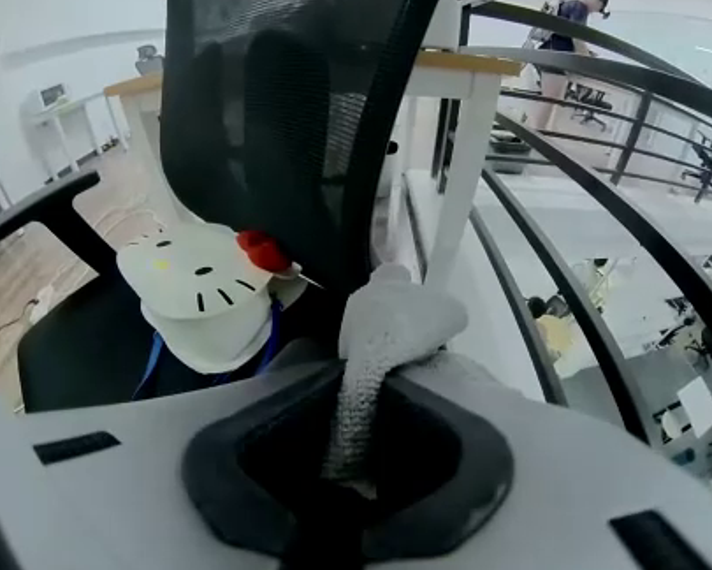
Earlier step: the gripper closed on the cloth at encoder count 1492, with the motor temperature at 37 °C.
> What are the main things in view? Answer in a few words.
Office chair, cat-faced hat or bag, grey cloth, desk, railings, a person
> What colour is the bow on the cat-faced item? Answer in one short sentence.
The bow is red.
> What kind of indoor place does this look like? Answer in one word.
Office
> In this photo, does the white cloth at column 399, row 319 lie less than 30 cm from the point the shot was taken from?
Yes
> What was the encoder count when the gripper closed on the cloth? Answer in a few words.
1492 counts
